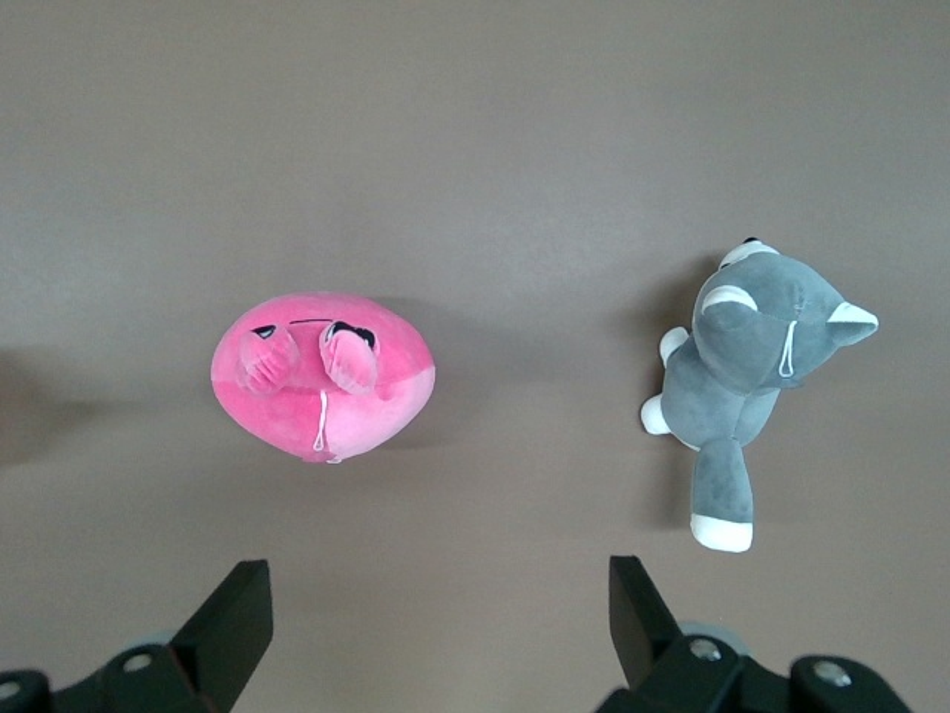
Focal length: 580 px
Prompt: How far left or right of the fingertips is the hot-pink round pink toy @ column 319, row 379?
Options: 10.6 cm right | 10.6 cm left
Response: 10.6 cm left

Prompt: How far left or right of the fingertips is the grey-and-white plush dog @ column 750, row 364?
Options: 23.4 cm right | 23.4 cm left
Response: 23.4 cm right

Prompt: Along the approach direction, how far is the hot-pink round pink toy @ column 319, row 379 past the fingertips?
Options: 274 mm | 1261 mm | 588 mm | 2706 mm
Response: 274 mm

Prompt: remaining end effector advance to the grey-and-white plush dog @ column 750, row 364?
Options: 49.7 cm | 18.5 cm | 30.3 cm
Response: 30.3 cm

